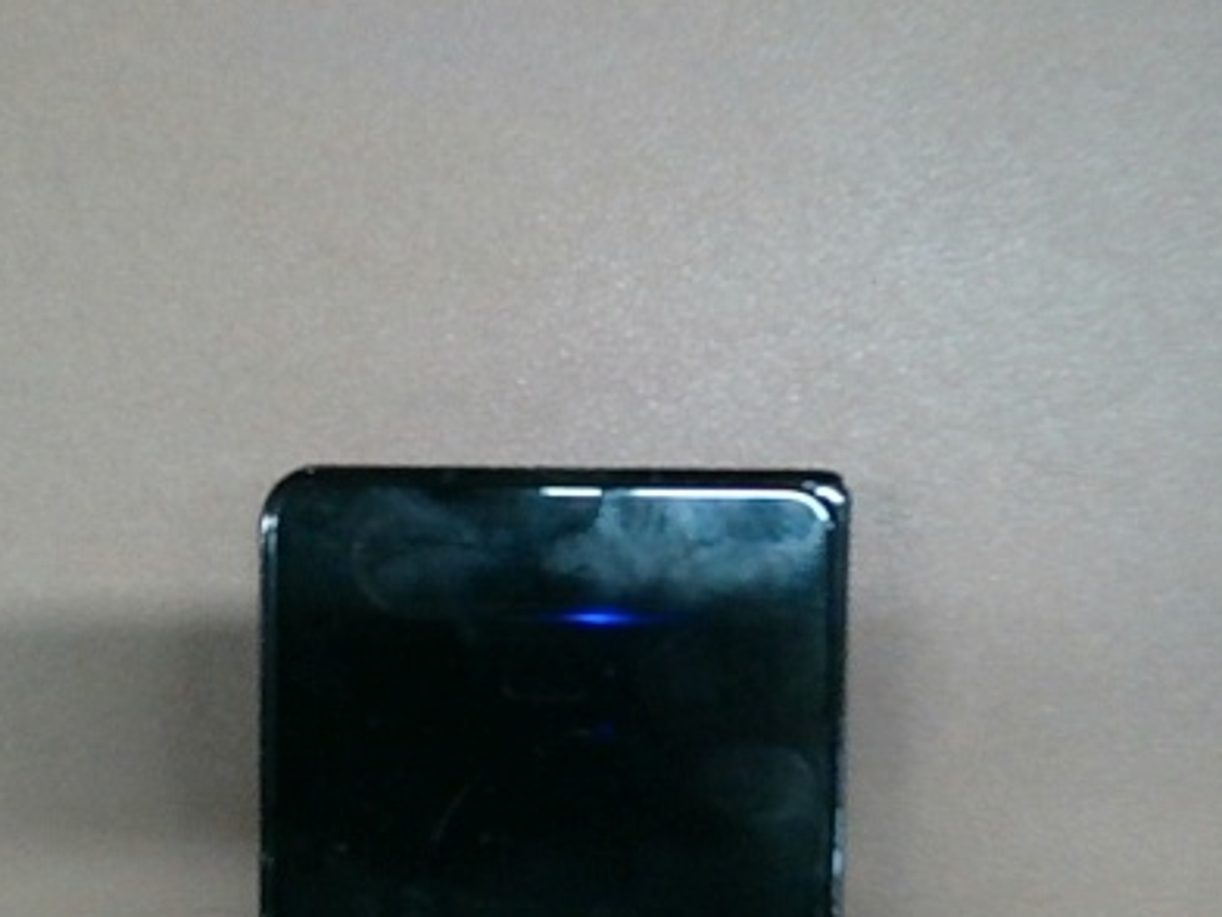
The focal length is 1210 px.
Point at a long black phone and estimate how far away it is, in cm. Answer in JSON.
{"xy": [550, 893], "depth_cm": 13.9}
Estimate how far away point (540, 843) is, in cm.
13.9
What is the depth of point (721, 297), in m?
0.153
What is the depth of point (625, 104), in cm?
15.2
